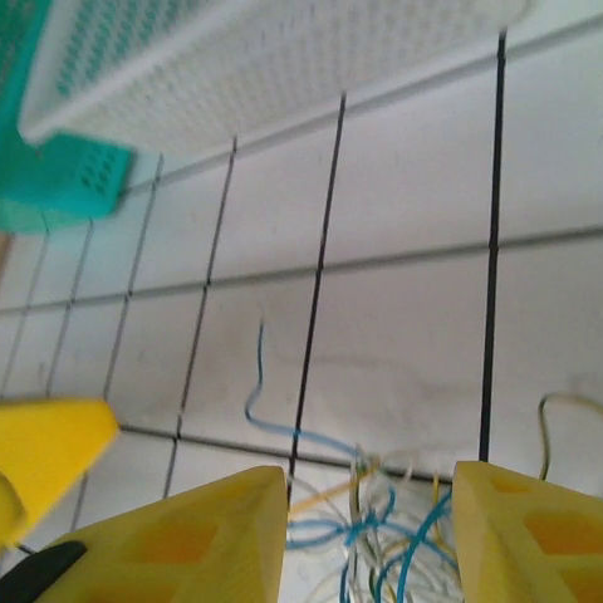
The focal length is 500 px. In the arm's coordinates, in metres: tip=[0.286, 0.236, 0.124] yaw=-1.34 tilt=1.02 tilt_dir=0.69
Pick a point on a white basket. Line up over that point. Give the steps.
White basket: at (176, 76)
Going straight down, the gripper lands at: (550, 500)
Offset right in the picture ≈ -0.129 m
Offset up in the picture ≈ 0.210 m
Picture right, in the arm's axes = (cos(yaw), sin(yaw)) = (cos(-1.34), sin(-1.34)) = (0.229, -0.973)
Picture up, in the arm's axes = (-sin(yaw), cos(yaw)) = (0.973, 0.229)
Move = offset right × picture right + offset up × picture up = -0.129 × (0.229, -0.973) + 0.210 × (0.973, 0.229) = (0.175, 0.174) m
New position = tip + move = (0.286, 0.236) + (0.175, 0.174) = (0.461, 0.410) m
Distance to move = √(0.175² + 0.174²) = 0.247 m
Lined up before moving (within 0.02 m)? 0.247 ≥ 0.02, so no
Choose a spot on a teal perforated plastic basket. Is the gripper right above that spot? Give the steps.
Teal perforated plastic basket: at (14, 187)
Going straight down, the gripper lands at: (550, 500)
Offset right in the picture ≈ -0.319 m
Offset up in the picture ≈ 0.222 m
Picture right, in the arm's axes = (cos(yaw), sin(yaw)) = (cos(-1.34), sin(-1.34)) = (0.229, -0.973)
Picture up, in the arm's axes = (-sin(yaw), cos(yaw)) = (0.973, 0.229)
Move = offset right × picture right + offset up × picture up = -0.319 × (0.229, -0.973) + 0.222 × (0.973, 0.229) = (0.143, 0.361) m
New position = tip + move = (0.286, 0.236) + (0.143, 0.361) = (0.429, 0.597) m
Distance to move = √(0.143² + 0.361²) = 0.388 m
Lined up (within 0.02 m)? 0.388 ≥ 0.02, so no
